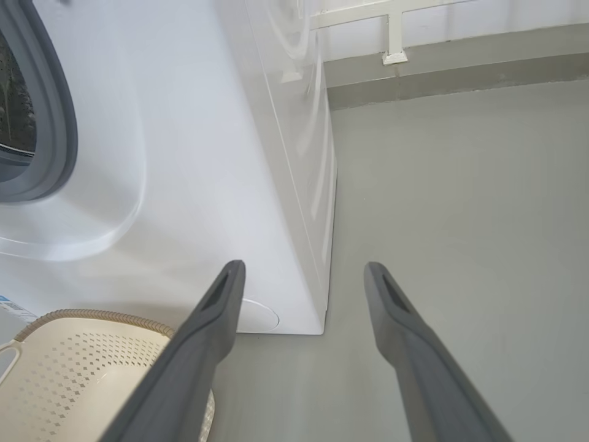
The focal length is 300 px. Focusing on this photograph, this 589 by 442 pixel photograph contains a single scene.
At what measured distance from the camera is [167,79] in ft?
0.580

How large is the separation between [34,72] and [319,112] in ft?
1.142

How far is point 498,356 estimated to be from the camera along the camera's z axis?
1.178ft

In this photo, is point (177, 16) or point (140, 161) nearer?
point (177, 16)

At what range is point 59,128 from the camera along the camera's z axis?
233mm

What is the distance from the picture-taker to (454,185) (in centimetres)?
59.3

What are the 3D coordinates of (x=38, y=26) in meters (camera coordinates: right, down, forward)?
(-0.163, -0.125, 0.182)

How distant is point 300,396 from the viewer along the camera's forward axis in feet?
1.237

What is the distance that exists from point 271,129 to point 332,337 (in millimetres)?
315

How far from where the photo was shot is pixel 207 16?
15.0 centimetres

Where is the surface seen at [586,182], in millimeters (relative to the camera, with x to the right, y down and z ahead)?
(529, -71, 522)

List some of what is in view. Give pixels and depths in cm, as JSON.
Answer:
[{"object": "round white service cap", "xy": [265, 316], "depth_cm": 38.3}]

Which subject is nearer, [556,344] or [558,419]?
[558,419]

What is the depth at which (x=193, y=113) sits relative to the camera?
0.191 m

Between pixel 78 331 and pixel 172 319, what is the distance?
131 millimetres

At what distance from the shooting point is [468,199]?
558mm

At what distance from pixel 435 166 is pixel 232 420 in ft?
1.975

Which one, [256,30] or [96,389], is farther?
[96,389]
